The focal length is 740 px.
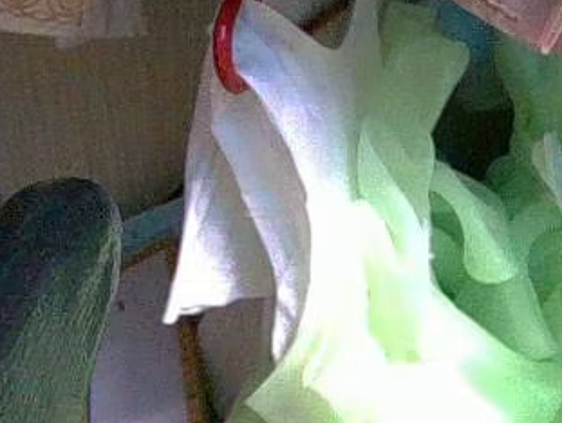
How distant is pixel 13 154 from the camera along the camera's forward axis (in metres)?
0.651

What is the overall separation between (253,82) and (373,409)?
155 millimetres

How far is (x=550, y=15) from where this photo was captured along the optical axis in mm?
226

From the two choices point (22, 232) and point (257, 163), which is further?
point (257, 163)

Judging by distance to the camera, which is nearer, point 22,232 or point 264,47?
point 22,232

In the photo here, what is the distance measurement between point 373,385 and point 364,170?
0.306 ft

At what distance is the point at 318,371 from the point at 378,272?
2.06 inches

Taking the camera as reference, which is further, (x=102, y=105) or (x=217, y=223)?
(x=102, y=105)

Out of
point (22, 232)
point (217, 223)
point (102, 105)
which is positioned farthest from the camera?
point (102, 105)

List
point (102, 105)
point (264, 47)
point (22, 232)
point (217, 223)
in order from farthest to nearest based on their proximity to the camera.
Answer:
point (102, 105) → point (217, 223) → point (264, 47) → point (22, 232)

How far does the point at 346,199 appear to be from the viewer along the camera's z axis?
0.300 m

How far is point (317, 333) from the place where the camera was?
0.297m

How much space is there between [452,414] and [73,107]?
401mm

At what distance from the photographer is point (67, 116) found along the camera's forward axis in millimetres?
629

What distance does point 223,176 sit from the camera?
0.301 meters

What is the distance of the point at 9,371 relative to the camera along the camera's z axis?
0.065 meters

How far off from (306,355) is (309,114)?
9.6cm

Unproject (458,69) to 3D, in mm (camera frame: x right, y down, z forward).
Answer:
(106, -84, 433)

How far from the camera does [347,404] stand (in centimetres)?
30.8

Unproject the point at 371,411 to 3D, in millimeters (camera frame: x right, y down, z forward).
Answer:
(40, 87, 320)

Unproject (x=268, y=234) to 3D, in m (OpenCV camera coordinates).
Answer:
(-0.005, 0.009, 0.303)

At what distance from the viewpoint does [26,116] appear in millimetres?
626

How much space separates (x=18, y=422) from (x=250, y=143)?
0.214m
